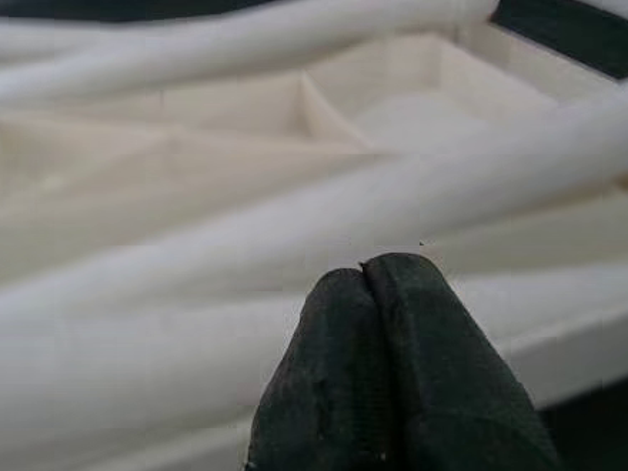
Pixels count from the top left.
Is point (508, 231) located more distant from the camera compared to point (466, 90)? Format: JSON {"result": false}
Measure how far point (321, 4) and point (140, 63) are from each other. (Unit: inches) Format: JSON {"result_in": 4.6}
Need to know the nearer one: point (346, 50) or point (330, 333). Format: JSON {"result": "point (330, 333)"}
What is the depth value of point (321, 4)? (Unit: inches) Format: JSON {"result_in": 14.0}
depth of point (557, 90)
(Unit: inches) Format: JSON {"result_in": 13.5}
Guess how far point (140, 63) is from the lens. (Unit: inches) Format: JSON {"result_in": 12.7}
